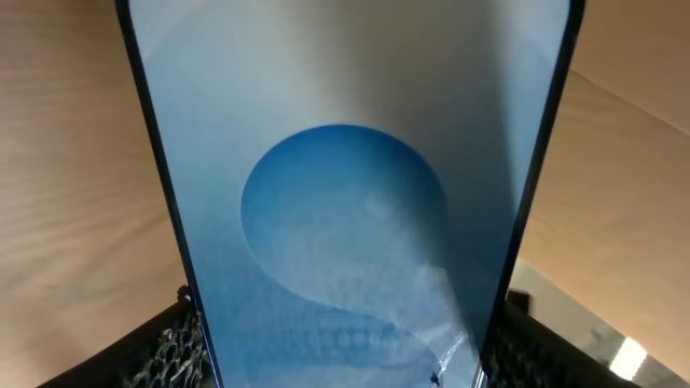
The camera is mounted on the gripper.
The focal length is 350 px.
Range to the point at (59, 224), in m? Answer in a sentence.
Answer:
The estimated depth of the point at (59, 224) from the camera is 0.165 m.
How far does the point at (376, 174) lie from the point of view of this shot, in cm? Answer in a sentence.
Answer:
The point at (376, 174) is at a depth of 7.9 cm.
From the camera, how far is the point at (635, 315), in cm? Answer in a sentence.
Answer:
From the viewpoint of this photo, the point at (635, 315) is 79.2 cm away.
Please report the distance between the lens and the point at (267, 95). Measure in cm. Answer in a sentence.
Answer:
The estimated depth of the point at (267, 95) from the camera is 7.3 cm.
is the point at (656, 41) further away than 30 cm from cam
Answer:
yes
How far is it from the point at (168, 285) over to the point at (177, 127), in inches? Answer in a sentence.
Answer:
distance from the point at (168, 285) to the point at (177, 127) is roughly 10.1 in
